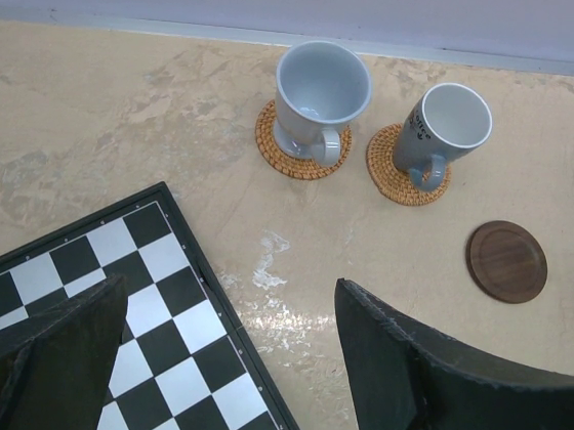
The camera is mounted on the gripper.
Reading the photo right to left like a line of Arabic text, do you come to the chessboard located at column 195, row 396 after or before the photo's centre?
after
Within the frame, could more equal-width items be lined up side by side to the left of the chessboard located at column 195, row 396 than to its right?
no
